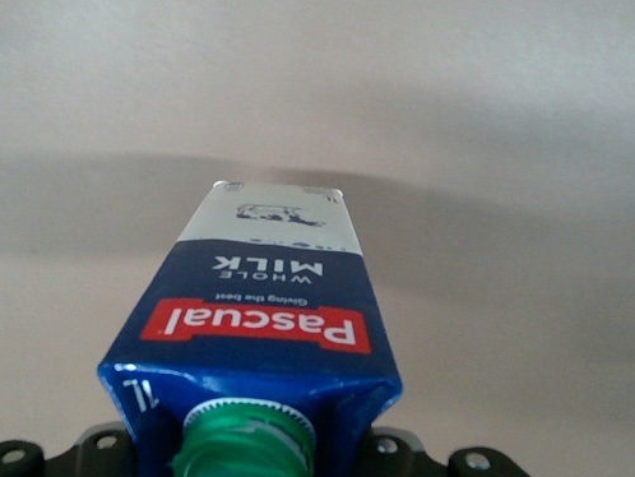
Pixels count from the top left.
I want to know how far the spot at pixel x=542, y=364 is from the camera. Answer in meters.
0.462 m
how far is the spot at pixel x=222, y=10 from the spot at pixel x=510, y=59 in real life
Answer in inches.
8.4 in
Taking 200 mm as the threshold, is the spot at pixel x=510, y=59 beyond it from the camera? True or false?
True
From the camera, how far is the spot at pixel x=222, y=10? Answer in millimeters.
342 mm
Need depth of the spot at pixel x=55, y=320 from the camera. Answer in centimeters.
41.5 cm
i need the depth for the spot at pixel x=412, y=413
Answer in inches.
18.6 in
